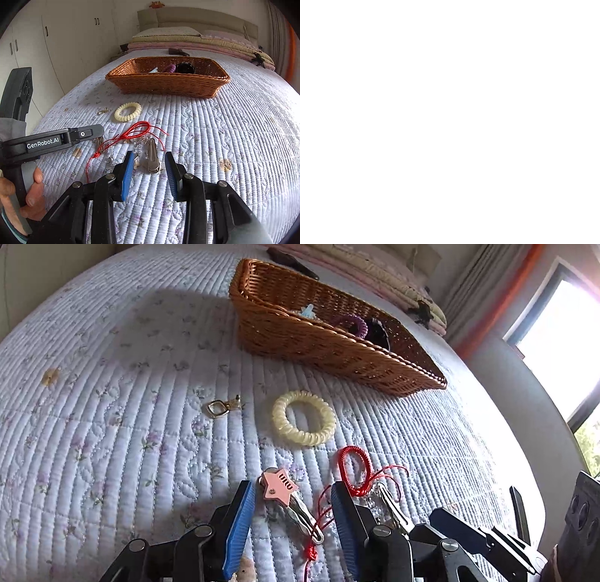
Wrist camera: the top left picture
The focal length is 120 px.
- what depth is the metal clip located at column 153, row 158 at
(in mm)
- 152 mm.
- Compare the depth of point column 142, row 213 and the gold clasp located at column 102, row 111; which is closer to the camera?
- Point column 142, row 213.
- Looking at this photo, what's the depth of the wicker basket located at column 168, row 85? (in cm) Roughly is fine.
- 24 cm.
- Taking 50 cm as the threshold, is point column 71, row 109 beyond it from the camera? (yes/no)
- No.
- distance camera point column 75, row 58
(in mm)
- 954 mm.
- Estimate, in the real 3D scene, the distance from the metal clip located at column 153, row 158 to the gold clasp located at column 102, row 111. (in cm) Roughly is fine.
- 17 cm.
